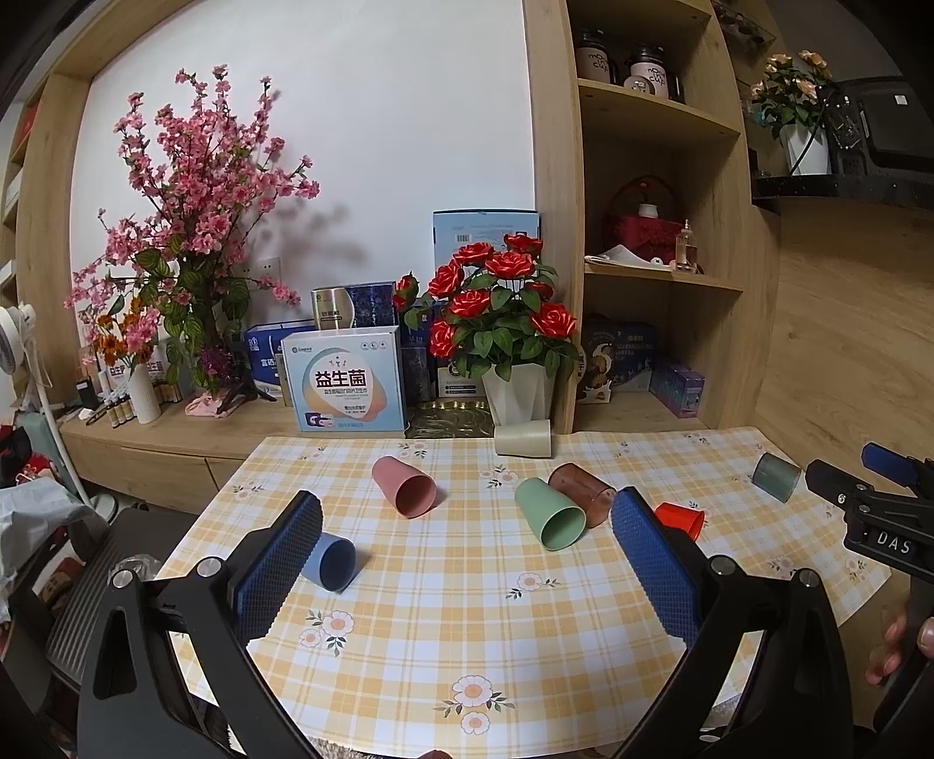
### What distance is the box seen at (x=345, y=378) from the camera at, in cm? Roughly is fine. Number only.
76

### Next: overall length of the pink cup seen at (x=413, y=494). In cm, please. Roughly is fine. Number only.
11

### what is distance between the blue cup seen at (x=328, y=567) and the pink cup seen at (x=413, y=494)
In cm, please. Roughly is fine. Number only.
19

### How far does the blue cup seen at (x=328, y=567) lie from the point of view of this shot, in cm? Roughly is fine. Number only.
38

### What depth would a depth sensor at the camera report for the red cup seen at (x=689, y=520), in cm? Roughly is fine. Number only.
38

